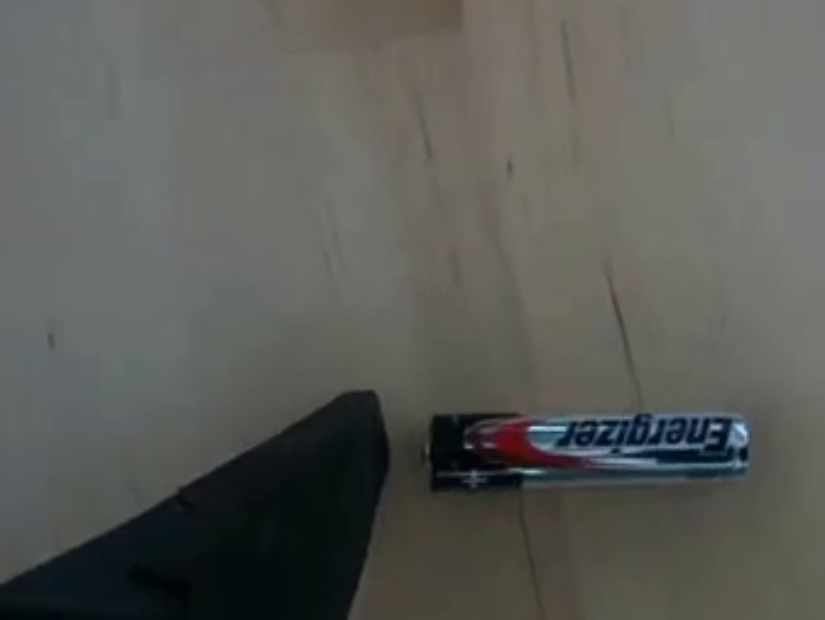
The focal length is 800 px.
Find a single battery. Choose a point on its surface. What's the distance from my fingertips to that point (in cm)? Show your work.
Where the fingertips would meet: at (595, 427), depth ≈ 10.9 cm
Single battery: at (588, 442), depth ≈ 10.6 cm
Forward = object depth − fingertip depth = 10.6 − 10.9 = -0.3 cm
Right of the fingertips ≈ -0.1 cm
Down from the fingertips ≈ 0.1 cm
Straight-line distance = √(forward² + right² + down²) = √((-0.3)² + (-0.1)² + 0.1²) = 0.3 cm
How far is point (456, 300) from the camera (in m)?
0.109
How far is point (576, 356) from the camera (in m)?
0.111
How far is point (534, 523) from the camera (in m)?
0.108
